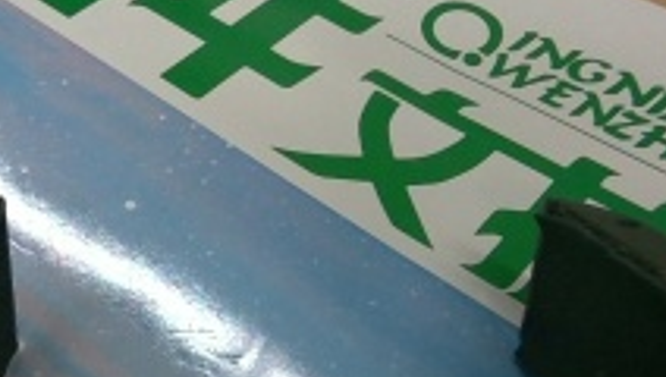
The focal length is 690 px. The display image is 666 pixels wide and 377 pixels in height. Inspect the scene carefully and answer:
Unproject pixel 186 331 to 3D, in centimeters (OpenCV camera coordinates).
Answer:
(-2.3, 2.2, 10.3)

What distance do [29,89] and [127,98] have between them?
0.063 feet

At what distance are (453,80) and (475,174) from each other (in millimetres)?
21

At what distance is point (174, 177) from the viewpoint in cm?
11.6

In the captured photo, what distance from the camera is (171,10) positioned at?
0.443ft

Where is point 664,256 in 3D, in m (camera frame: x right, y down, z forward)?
(0.033, 0.007, 0.077)

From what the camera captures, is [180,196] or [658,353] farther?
[180,196]

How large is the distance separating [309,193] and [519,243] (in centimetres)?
3.5

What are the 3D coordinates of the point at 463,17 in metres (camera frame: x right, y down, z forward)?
(0.025, -0.034, 0.141)

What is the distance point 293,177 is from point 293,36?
3.2cm

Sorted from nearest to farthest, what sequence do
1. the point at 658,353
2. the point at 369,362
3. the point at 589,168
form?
1. the point at 658,353
2. the point at 369,362
3. the point at 589,168

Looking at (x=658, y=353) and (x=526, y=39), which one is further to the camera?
(x=526, y=39)

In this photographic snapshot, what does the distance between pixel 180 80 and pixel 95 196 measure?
0.029 m

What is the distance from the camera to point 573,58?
0.138 m

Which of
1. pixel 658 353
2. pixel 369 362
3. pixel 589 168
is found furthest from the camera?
pixel 589 168

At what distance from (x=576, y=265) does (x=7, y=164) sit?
0.298 feet

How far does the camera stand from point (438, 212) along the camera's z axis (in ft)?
0.389

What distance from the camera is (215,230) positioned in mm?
112

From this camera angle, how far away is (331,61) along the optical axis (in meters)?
0.133

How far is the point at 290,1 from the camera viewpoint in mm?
140

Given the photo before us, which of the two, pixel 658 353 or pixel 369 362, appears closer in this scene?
pixel 658 353

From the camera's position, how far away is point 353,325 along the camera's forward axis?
10.7cm

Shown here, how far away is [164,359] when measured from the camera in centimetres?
10.1
